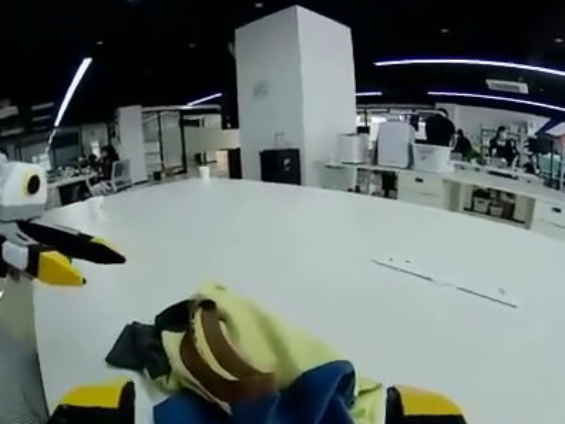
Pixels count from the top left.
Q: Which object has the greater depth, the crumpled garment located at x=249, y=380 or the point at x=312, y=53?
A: the point at x=312, y=53
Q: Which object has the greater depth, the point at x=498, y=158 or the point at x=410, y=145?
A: the point at x=498, y=158
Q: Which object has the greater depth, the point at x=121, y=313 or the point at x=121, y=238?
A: the point at x=121, y=238
